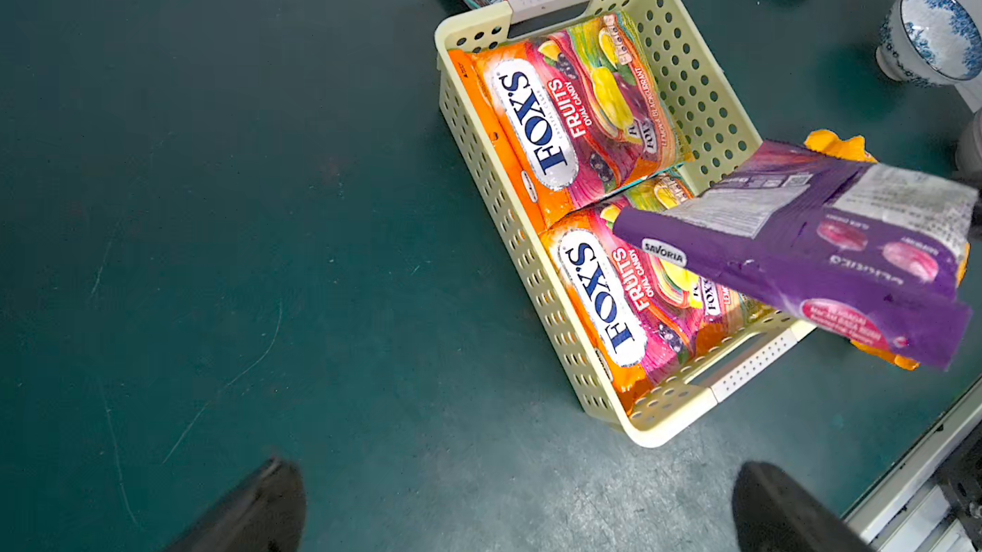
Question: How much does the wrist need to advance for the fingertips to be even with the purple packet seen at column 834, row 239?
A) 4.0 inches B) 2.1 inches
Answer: A

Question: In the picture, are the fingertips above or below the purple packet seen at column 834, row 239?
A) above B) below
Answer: B

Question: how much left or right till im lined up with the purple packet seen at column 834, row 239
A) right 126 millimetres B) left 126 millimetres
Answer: A

